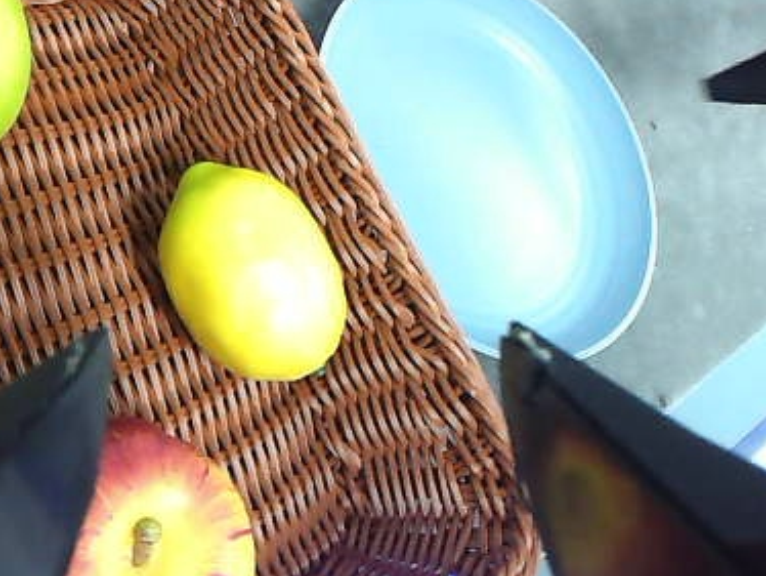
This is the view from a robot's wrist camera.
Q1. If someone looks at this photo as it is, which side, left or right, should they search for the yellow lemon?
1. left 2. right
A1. 1

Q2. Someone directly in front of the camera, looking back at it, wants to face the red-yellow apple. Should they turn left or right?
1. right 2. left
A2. 1

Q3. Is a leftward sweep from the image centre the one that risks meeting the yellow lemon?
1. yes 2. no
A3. 1

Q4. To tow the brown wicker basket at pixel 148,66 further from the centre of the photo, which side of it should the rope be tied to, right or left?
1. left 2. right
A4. 1

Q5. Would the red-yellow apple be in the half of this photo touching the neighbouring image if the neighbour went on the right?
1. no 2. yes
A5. 1

